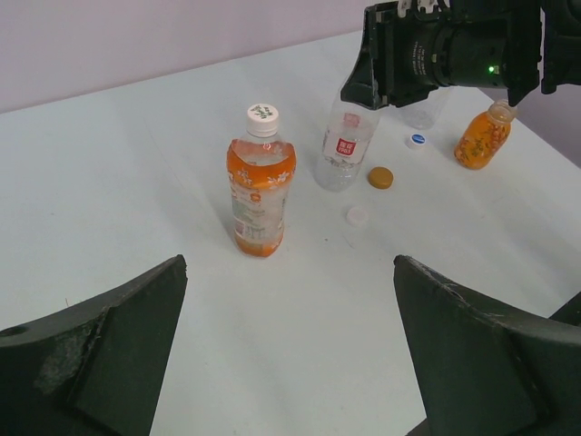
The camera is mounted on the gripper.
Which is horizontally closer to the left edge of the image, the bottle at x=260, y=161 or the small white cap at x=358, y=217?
the bottle

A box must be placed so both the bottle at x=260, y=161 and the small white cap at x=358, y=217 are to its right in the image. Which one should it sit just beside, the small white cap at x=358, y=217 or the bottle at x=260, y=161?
the bottle

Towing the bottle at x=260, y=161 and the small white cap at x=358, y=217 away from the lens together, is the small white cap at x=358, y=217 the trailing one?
no

